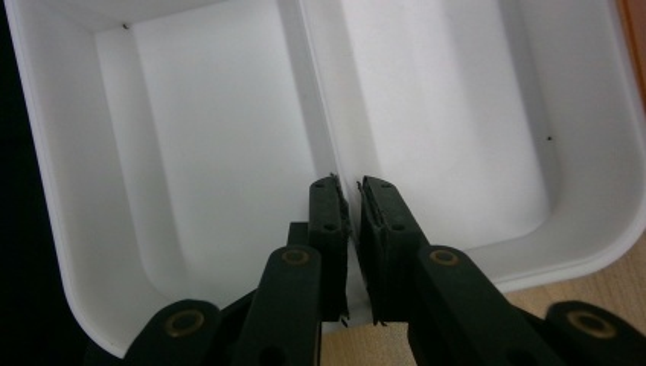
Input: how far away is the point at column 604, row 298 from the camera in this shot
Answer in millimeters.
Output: about 97 millimeters
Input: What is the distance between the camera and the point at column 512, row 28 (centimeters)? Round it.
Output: about 10 centimeters
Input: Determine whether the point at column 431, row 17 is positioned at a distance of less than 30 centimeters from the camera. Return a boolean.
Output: true
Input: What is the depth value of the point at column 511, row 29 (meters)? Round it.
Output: about 0.10 meters
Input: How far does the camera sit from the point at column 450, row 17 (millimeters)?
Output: about 108 millimeters
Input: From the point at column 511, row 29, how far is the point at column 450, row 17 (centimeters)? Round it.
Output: about 2 centimeters
